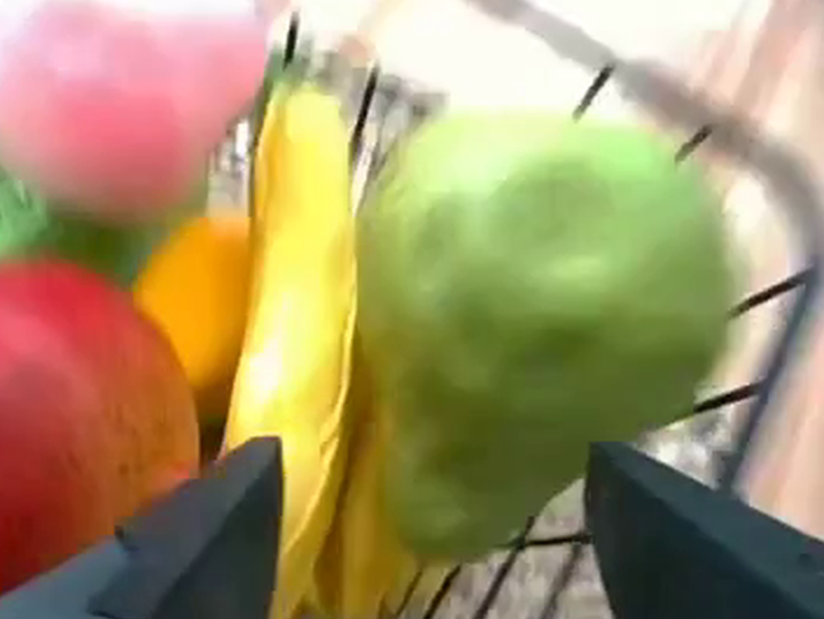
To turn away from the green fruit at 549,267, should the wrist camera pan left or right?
left

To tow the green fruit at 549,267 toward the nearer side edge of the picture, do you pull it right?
yes

